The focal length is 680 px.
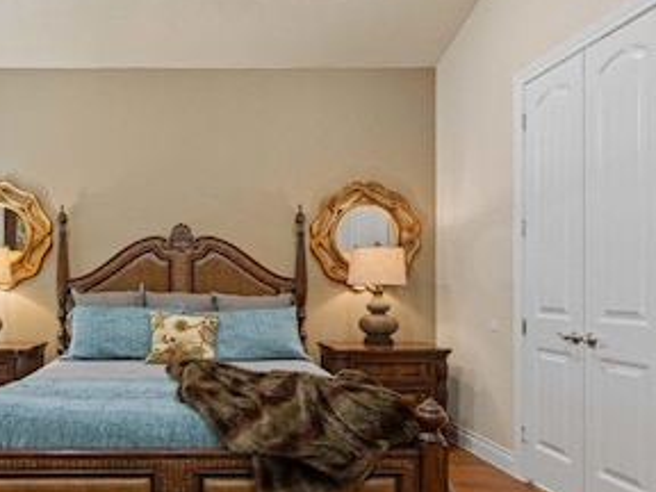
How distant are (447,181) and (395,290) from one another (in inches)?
33.9

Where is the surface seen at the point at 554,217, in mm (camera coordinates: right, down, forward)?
(1126, -140, 3857)

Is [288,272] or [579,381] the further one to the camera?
[288,272]

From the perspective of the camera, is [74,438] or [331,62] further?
[331,62]

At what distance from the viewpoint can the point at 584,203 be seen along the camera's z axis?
3622mm

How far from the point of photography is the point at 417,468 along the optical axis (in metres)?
2.55

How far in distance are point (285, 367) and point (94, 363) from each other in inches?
43.9

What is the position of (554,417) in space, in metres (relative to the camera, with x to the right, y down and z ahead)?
(1.13, 0.90, 3.83)

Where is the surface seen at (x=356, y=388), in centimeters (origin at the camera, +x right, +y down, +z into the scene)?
(10, 56, 271)

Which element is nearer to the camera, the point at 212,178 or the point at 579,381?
the point at 579,381

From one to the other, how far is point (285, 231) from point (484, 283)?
138 centimetres

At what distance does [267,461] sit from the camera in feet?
7.80

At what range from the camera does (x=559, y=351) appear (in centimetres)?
381

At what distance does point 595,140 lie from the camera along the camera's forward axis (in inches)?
140

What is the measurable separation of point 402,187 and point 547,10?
163 cm

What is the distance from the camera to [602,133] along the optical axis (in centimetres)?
350

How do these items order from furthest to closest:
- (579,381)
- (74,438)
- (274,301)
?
(274,301) > (579,381) > (74,438)

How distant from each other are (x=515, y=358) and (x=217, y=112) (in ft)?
8.48

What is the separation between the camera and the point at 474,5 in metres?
4.74

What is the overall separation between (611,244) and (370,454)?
5.34 feet

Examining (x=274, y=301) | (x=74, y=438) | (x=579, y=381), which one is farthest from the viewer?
(x=274, y=301)

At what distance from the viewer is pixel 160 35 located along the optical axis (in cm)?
455

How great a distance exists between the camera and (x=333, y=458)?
7.93ft
